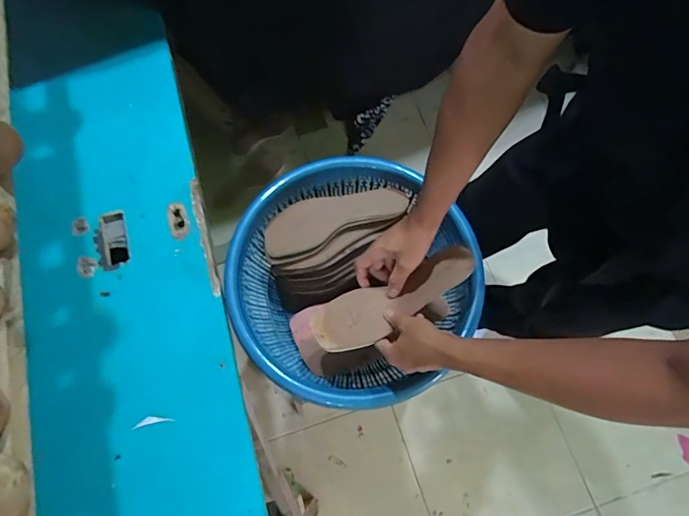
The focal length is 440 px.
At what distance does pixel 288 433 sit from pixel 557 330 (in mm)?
725

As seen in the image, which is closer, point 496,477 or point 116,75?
point 116,75

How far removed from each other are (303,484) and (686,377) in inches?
38.06

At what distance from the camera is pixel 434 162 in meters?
0.517

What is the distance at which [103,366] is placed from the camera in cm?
61.0

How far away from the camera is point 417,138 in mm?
1354

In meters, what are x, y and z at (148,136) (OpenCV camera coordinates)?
(-0.324, -0.201, 0.716)

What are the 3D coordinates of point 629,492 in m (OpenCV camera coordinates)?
(0.697, 0.573, 1.088)

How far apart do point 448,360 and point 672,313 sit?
0.277m

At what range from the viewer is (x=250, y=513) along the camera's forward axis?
564 millimetres

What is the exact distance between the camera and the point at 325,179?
2.458ft

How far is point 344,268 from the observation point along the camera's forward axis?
75.9 cm

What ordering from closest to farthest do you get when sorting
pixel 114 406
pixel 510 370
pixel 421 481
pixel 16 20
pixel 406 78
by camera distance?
pixel 510 370 → pixel 114 406 → pixel 16 20 → pixel 421 481 → pixel 406 78

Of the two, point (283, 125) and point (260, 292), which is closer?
point (260, 292)

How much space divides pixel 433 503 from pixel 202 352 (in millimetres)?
782

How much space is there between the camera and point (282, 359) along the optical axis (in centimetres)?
69.2

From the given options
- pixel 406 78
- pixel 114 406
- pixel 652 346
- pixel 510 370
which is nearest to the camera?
pixel 652 346

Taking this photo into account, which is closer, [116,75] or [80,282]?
[80,282]

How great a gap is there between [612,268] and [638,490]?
902 mm

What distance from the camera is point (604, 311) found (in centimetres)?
60.4

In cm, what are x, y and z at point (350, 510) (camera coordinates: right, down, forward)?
(1.3, 62.1, 107.8)

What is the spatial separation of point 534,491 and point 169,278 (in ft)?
3.333

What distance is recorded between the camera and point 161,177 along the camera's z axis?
694 mm
